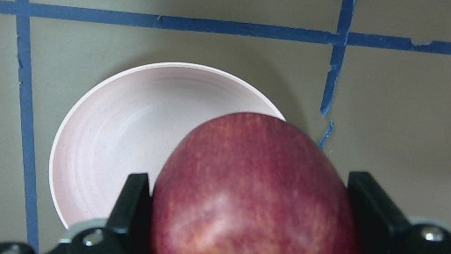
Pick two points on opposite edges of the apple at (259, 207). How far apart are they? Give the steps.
Real size ≈ 6.1 cm
Opposite edges: (153, 207), (350, 207)
Size in pixels = 350 - 153 = 197 px
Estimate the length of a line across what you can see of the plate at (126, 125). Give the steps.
Real size ≈ 16.4 cm
Opposite edges: (49, 179), (235, 76)
Size in pixels = √((235 - 49)² + (179 - 76)²) = 213 px
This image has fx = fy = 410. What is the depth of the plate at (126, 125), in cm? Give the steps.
Distance = focal length · real size / size in pixels = 410 · 16.4 / 213 = 31.6 cm
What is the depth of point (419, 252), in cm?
9.8
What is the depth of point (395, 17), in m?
0.309
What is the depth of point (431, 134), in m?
0.341
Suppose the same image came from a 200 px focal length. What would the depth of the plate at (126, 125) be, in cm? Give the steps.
Distance = focal length · real size / size in pixels = 200 · 16.4 / 213 = 15.4 cm
